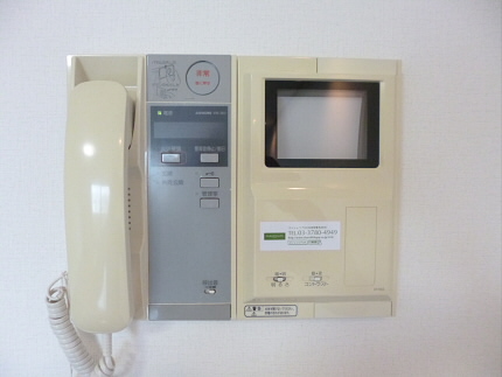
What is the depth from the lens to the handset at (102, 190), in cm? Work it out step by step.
Edges: (97, 81), (97, 333)
Physical span parallel to the image plane: about 21.1 cm
Apparent span = 333 - 81 = 252 px
Focal length: about 350 px
Distance from the camera = focal length * physical span / apparent span = 350 * 21.1 / 252 = 29.3 cm
